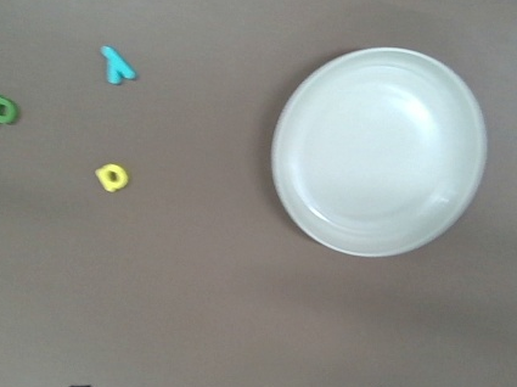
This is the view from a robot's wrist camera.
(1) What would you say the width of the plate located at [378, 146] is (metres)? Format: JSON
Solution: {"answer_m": 0.201}
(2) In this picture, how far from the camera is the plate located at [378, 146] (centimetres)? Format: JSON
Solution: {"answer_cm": 46.1}
